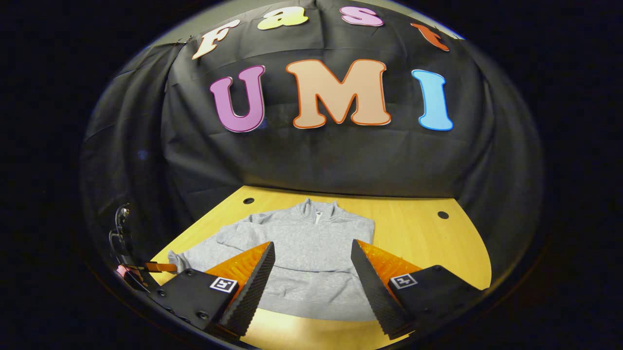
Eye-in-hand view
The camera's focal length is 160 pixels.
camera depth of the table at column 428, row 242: 0.36 m.
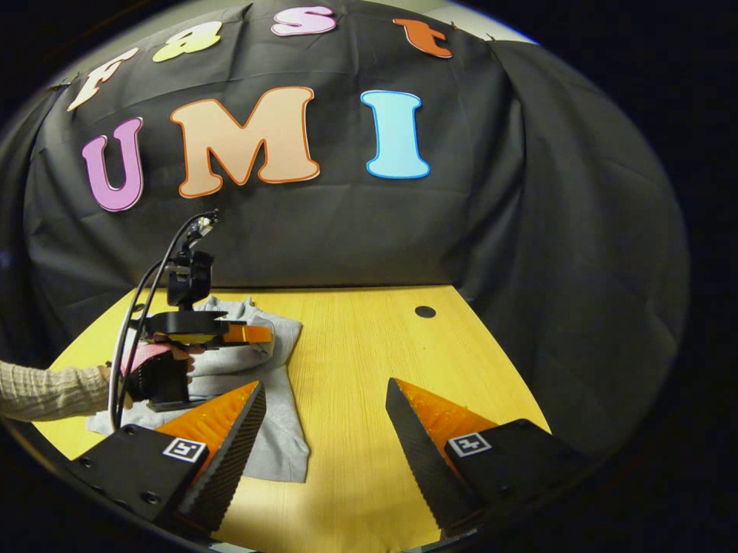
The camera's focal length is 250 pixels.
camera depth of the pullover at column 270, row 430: 0.27 m.
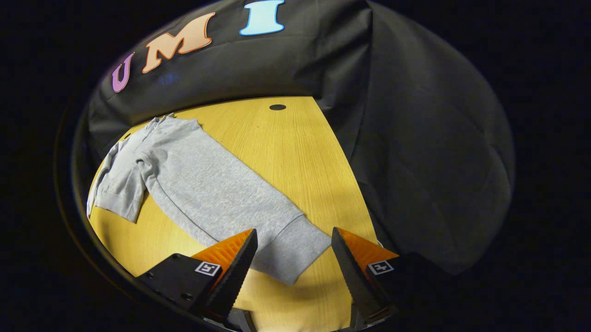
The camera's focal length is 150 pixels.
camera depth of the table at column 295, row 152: 0.30 m.
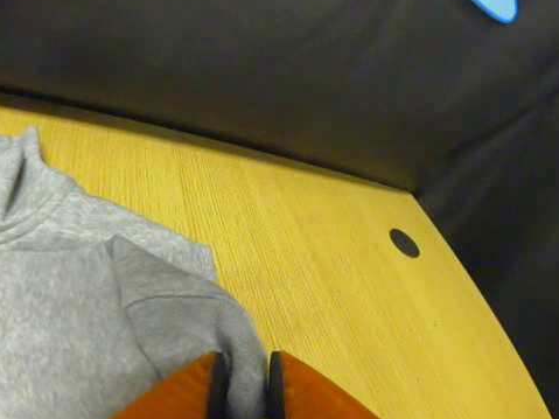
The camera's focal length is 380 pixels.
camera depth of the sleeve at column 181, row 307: 0.17 m.
